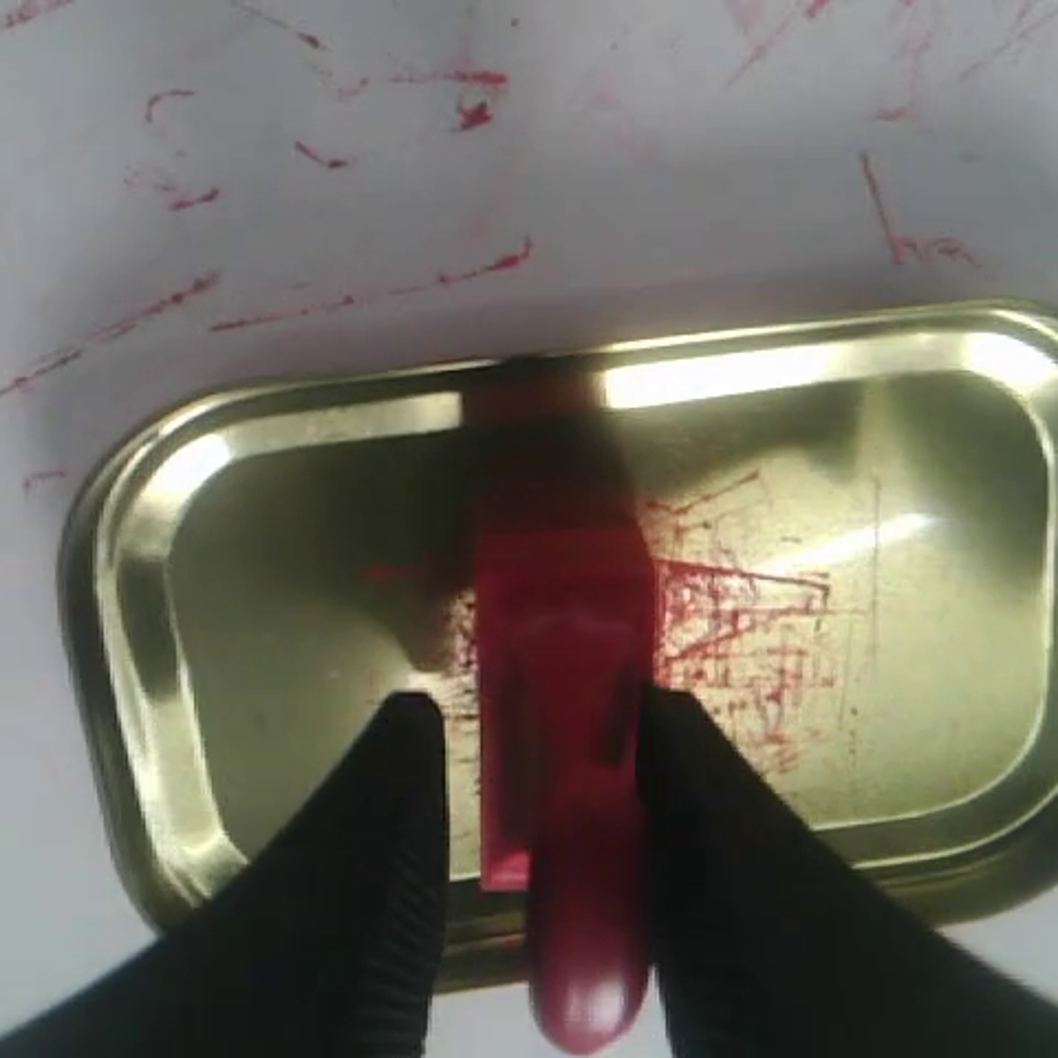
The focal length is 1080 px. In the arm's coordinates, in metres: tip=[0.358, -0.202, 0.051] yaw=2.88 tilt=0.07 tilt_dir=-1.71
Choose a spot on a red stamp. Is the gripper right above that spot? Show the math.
Red stamp: at (560, 638)
Going straight down, the gripper lands at: (539, 768)
Gap right in the picture ≈ 0.002 m
Gap up in the picture ≈ 0.015 m
Picture right, in the arm's axes = (cos(yaw), sin(yaw)) = (cos(2.88), sin(2.88)) = (-0.966, 0.259)
Picture up, in the arm's axes = (-sin(yaw), cos(yaw)) = (-0.259, -0.966)
Move = gap right · picture right + gap up · picture up = 0.002 · (-0.966, 0.259) + 0.015 · (-0.259, -0.966) = (-0.006, -0.014) m
Target = tip + move = (0.358, -0.202) + (-0.006, -0.014) = (0.352, -0.216) m
Length of the move = √((-0.006)² + (-0.014)²) = 0.015 m
Lined up (within 0.02 m)? 0.015 < 0.02, so yes
